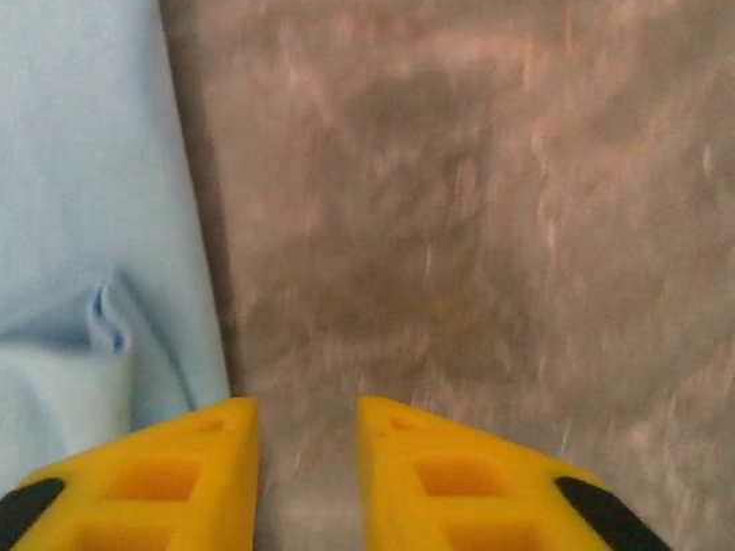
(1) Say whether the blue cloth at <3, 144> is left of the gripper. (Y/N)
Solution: Y
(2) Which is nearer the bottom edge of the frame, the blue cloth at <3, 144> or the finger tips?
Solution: the finger tips
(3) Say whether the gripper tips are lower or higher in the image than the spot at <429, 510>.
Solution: higher
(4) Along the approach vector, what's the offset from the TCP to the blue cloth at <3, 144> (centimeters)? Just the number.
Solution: 3.9
